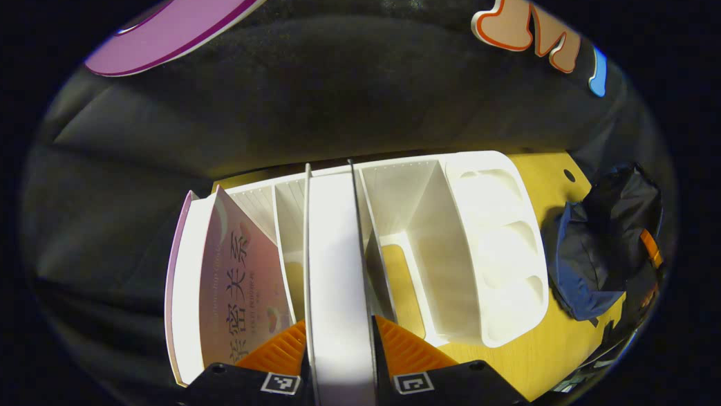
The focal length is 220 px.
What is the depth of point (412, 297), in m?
0.33
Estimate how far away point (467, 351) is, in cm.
26.2
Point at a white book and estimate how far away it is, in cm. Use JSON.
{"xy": [334, 280], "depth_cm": 11.7}
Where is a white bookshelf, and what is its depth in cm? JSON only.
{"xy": [491, 245], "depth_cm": 20.4}
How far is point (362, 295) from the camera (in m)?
0.11
